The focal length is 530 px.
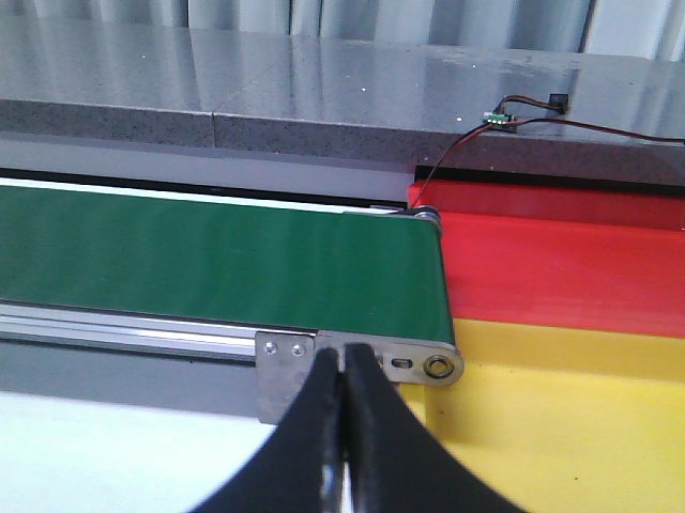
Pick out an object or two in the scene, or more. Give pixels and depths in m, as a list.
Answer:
- red tray (556, 263): 0.502 m
- small circuit board (499, 117): 0.550 m
- yellow tray (556, 406): 0.340 m

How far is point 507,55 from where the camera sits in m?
0.975

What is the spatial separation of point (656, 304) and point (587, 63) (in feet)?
2.079

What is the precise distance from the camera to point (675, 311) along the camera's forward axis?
1.447 ft

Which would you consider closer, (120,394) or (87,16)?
(120,394)

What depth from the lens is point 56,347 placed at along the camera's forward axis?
374 mm

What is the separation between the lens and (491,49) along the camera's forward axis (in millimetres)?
1024

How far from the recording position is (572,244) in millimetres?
535

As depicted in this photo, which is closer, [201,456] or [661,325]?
[201,456]

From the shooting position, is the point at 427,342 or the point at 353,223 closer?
the point at 427,342

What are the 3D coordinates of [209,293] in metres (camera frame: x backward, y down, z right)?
(-0.317, 0.030, -0.078)

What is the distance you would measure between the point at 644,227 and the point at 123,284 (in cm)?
52.8

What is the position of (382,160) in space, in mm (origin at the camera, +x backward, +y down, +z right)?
(-562, -89, 47)

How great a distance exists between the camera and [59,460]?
295 mm

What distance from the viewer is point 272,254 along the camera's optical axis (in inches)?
14.23

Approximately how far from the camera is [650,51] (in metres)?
1.044

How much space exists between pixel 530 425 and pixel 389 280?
123 millimetres

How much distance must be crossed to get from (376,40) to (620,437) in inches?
36.93
